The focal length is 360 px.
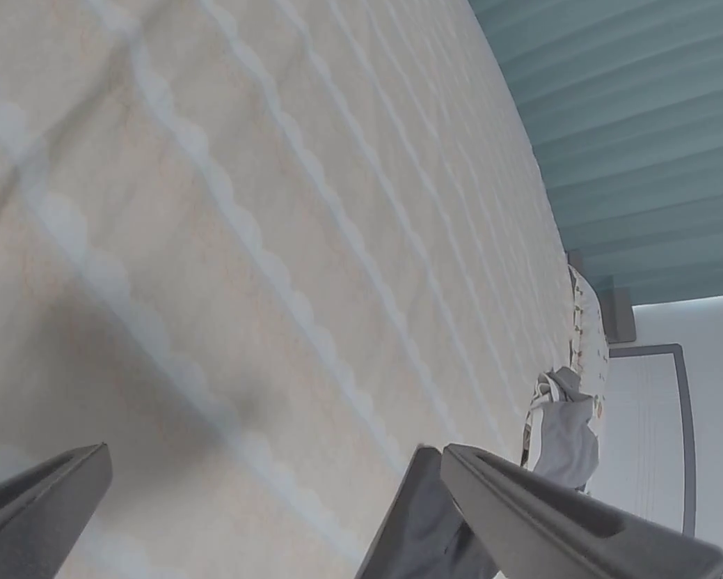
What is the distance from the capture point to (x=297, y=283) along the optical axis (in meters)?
0.209

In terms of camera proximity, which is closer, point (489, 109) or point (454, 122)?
point (454, 122)

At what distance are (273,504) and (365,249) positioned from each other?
18.0 cm

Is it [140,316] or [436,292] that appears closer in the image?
[140,316]

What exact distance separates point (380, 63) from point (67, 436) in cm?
39.4

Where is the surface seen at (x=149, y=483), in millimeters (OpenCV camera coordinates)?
(-84, 83, 124)

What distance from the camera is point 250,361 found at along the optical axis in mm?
176

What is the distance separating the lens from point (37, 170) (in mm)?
98

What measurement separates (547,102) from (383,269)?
146.7cm

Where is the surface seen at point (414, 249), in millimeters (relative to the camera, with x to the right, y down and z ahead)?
(48, -36, 330)

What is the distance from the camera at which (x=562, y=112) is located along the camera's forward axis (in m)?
1.320

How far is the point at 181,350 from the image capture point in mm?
145

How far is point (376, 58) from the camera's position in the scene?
0.332m

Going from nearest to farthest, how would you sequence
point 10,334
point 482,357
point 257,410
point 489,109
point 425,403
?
point 10,334, point 257,410, point 425,403, point 482,357, point 489,109

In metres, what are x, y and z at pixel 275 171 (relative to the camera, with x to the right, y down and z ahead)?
(-0.049, -0.071, 0.205)

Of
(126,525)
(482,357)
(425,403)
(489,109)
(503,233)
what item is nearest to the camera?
(126,525)

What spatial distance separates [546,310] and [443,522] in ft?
2.221

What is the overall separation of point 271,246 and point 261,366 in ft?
0.217

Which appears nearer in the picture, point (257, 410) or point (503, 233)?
point (257, 410)

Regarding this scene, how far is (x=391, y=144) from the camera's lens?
1.060ft

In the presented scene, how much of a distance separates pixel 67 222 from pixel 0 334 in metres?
0.050

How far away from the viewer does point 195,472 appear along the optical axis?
0.465ft

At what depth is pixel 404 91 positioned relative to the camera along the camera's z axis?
368mm
